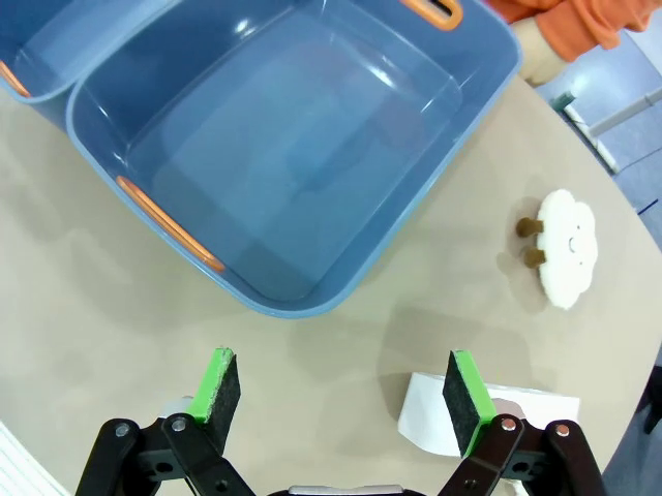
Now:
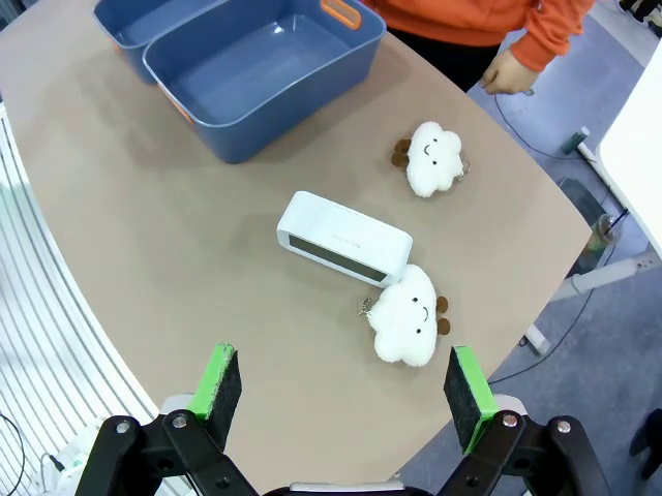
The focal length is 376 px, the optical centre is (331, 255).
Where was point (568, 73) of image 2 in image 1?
hidden
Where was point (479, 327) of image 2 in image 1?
[599, 433]
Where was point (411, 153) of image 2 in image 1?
[546, 246]
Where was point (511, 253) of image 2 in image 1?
[626, 340]
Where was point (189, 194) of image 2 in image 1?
hidden
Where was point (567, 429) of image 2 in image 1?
on the gripper
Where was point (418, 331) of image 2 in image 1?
hidden
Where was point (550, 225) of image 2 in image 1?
[652, 291]
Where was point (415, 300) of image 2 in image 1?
hidden
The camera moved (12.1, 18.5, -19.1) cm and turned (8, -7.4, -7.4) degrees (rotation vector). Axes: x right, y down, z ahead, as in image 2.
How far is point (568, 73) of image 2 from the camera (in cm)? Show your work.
In image 1: hidden, so can't triangulate
Estimated depth ≈ 172.0 cm
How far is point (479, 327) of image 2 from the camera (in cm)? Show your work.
In image 1: (599, 433)
Lens distortion: too large to triangulate
Estimated depth ≈ 42.4 cm
